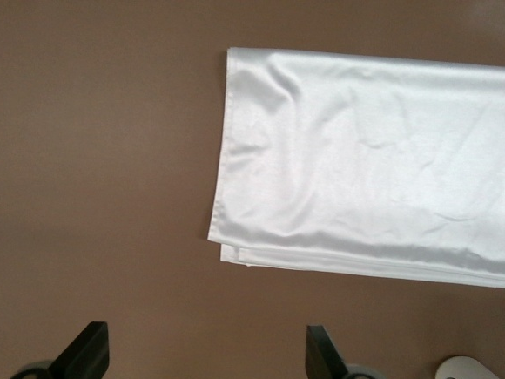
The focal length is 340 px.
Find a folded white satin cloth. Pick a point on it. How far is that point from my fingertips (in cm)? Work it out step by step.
Where the fingertips would meet: at (207, 340), depth ≈ 16.4 cm
Folded white satin cloth: at (366, 157), depth ≈ 55.3 cm
Forward = object depth - fingertip depth = 55.3 - 16.4 = 38.9 cm
Right of the fingertips ≈ 23.6 cm
Down from the fingertips ≈ -15.4 cm
Total distance = sqrt(forward^2 + right^2 + down^2) = sqrt(38.9^2 + 23.6^2 + (-15.4)^2) = 48.0 cm
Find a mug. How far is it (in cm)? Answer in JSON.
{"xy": [461, 375], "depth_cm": 55.4}
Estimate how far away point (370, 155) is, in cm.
55.3
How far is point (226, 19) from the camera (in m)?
0.53
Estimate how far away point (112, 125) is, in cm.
56.4
